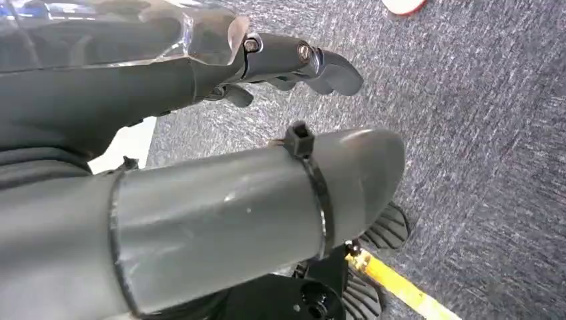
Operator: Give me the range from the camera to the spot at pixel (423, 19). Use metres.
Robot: It's roughly 0.568m from the lens.
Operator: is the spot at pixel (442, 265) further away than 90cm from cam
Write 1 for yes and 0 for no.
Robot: 0
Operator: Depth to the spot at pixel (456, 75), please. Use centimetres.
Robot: I'd say 53.4cm.
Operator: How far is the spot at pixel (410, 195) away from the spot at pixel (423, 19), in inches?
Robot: Somewhere around 14.1in.
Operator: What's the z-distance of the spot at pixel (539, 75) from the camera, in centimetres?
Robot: Around 46.3cm.
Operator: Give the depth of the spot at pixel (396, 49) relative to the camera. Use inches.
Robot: About 23.6in.
